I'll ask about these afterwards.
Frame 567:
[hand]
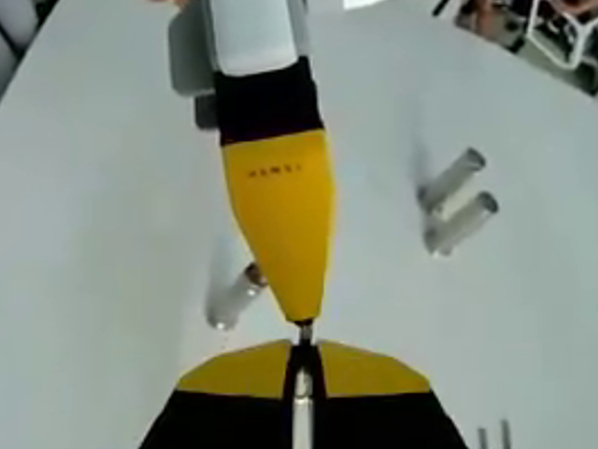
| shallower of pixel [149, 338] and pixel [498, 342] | Pixel [149, 338] |
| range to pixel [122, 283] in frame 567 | 0.252 m |
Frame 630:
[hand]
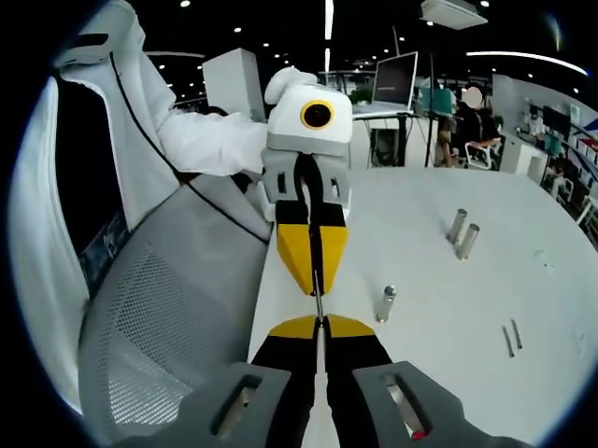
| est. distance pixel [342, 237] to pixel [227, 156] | 0.220 m |
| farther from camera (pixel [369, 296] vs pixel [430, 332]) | Pixel [369, 296] |
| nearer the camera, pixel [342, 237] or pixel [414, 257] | Pixel [342, 237] |
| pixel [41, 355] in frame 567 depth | 0.212 m |
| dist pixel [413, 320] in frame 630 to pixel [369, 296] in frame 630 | 0.070 m |
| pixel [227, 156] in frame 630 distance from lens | 0.259 m |
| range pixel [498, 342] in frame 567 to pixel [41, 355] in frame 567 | 0.318 m |
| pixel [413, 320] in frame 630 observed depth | 0.208 m |
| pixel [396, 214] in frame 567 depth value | 0.376 m |
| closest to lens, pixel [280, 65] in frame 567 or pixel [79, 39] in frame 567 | Pixel [280, 65] in frame 567 |
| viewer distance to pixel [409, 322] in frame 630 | 0.208 m |
